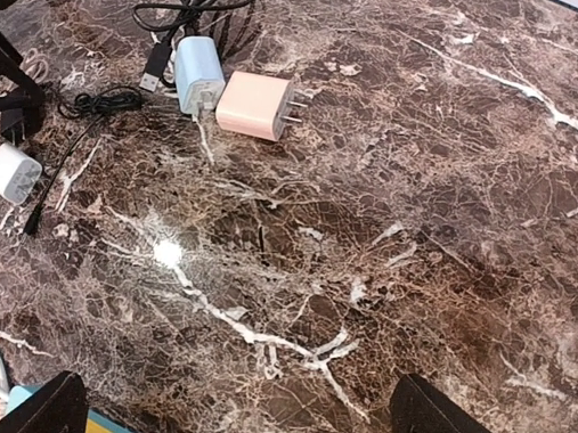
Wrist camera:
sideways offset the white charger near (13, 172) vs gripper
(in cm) 19.4 to the left
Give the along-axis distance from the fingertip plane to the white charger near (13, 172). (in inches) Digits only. 8.5
